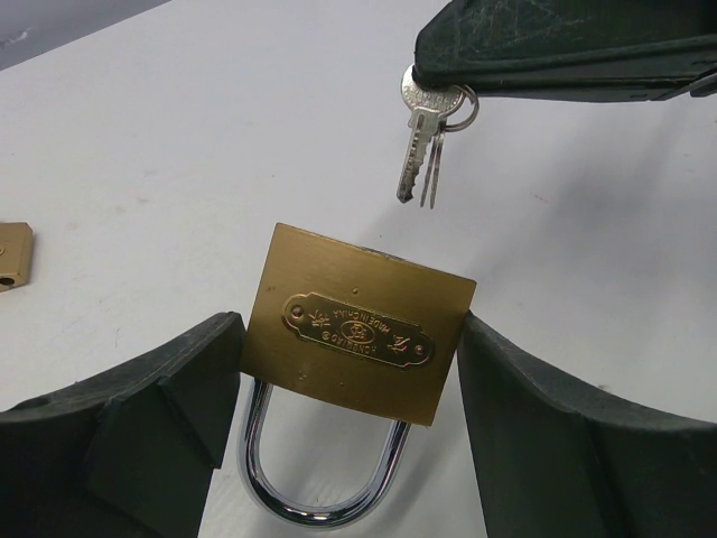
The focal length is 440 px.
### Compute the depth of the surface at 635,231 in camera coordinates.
0.289 m

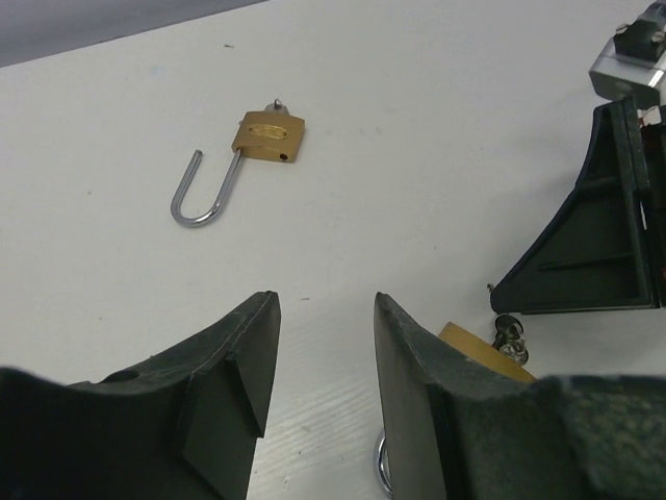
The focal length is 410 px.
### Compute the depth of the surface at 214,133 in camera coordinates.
0.389 m

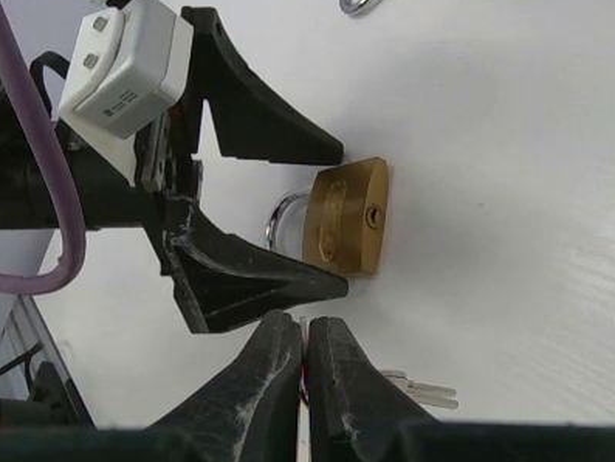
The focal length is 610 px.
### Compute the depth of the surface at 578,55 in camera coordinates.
0.278 m

